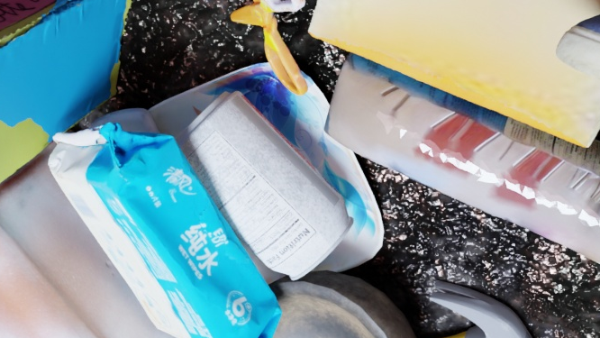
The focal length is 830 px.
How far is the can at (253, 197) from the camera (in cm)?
62.1
